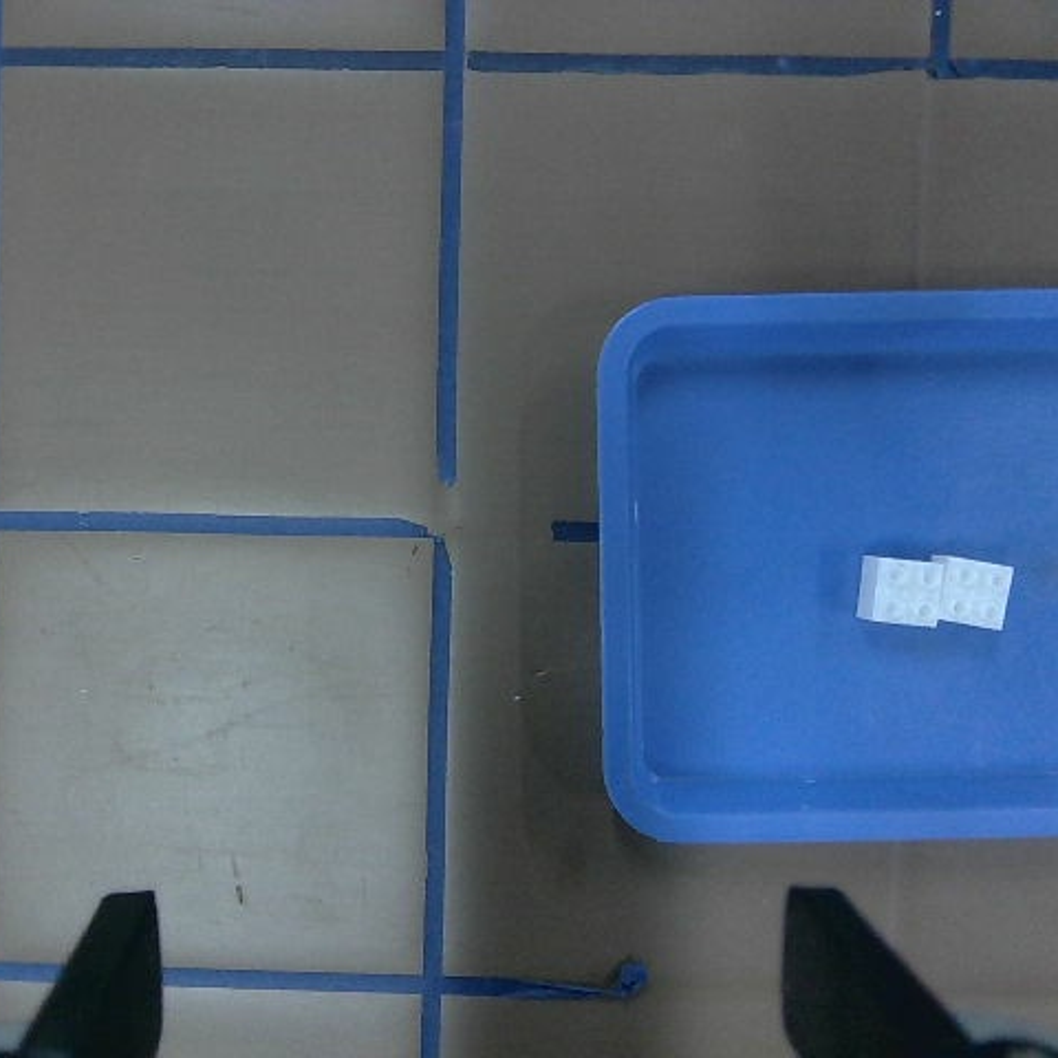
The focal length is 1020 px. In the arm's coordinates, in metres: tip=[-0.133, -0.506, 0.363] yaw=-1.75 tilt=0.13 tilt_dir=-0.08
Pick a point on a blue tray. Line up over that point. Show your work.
Blue tray: at (785, 439)
Spot straight below the gripper: (438, 655)
Error right in the picture ≈ 0.182 m
Error up in the picture ≈ 0.108 m
Picture right, in the arm's axes = (cos(yaw), sin(yaw)) = (cos(-1.75), sin(-1.75)) = (-0.178, -0.984)
Picture up, in the arm's axes = (-sin(yaw), cos(yaw)) = (0.984, -0.178)
Move = error right * picture right + error up * picture up = 0.182 * (-0.178, -0.984) + 0.108 * (0.984, -0.178) = (0.074, -0.198) m
Goal = tip + move = (-0.133, -0.506) + (0.074, -0.198) = (-0.059, -0.704) m
Length of the move = sqrt(0.074^2 + (-0.198)^2) = 0.211 m
Lined up before the move (within 0.02 m)? 0.211 >= 0.02, so no
